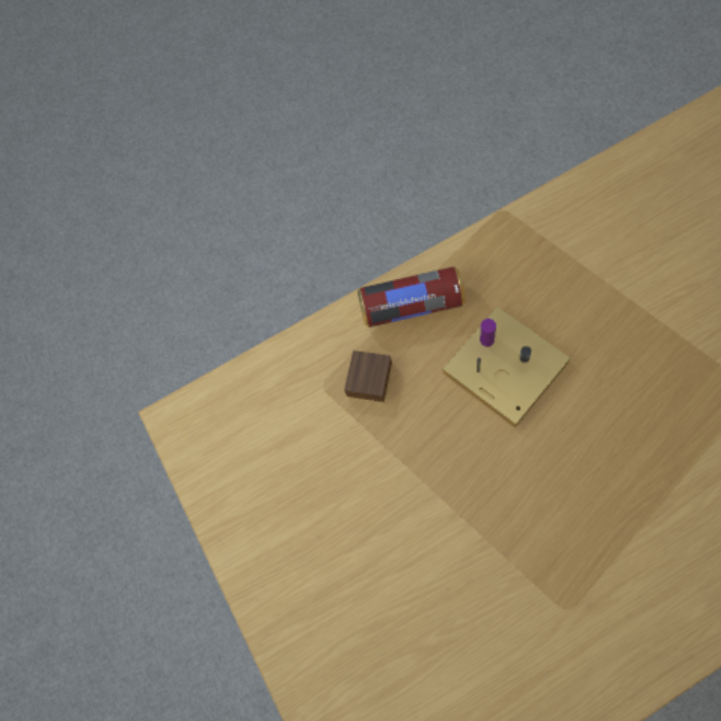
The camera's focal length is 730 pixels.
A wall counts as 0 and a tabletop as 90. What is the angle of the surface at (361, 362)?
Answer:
90°
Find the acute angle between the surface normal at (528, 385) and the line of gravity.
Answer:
0°
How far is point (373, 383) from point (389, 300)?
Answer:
10.8 cm
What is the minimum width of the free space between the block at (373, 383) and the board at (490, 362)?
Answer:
6.7 cm
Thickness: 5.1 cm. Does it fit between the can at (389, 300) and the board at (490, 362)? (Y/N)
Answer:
N
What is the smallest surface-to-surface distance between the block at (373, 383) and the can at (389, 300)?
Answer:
3.6 cm
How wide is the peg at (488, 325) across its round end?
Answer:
1.9 cm
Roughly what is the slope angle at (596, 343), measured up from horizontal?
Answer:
0°
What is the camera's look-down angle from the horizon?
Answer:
67°
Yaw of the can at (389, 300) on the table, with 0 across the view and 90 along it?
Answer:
11°
